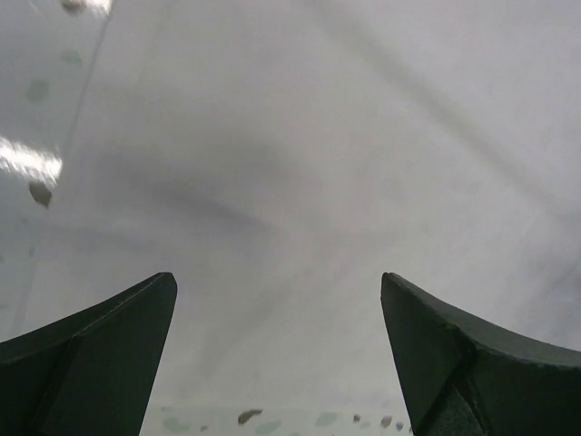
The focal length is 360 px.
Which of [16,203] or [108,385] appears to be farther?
[16,203]

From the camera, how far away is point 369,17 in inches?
7.63

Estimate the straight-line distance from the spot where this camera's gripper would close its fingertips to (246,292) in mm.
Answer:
79

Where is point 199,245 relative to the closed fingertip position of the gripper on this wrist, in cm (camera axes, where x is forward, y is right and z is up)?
(5.2, -4.7, 1.0)

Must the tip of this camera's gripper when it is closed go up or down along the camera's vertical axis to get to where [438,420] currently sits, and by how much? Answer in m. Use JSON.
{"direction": "down", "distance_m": 0.027}

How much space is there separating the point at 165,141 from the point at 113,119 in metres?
0.025

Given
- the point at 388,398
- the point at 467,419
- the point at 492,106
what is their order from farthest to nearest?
1. the point at 388,398
2. the point at 492,106
3. the point at 467,419

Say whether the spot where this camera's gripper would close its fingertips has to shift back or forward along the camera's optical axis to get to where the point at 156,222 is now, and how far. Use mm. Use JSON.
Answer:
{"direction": "forward", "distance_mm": 39}

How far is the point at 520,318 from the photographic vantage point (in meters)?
0.341

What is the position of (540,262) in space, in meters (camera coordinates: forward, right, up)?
(0.324, 0.226, -0.039)

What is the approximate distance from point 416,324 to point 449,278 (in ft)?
0.658

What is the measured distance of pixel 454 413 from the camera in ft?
0.267

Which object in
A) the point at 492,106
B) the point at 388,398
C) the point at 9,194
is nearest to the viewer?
the point at 9,194

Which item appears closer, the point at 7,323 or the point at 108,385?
the point at 108,385

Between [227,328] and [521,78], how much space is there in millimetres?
264

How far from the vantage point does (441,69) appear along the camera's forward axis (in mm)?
221

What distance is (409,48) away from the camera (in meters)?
0.208

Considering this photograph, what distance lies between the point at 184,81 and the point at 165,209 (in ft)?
0.215

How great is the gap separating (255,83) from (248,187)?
0.056 metres

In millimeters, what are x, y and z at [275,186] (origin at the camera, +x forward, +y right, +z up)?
(205, -12, 20)

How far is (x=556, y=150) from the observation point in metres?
0.284

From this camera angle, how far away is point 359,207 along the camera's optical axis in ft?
0.758

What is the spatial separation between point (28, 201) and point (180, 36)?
10.4 centimetres

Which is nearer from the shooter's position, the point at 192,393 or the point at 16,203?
the point at 16,203

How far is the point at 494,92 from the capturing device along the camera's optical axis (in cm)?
24.2

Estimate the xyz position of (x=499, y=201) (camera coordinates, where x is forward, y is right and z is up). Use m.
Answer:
(0.278, 0.161, 0.016)

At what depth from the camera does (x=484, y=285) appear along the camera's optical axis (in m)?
0.304
